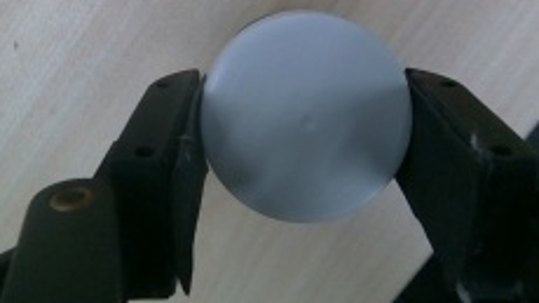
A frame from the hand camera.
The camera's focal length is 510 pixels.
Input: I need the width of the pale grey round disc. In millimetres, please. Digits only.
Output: 39
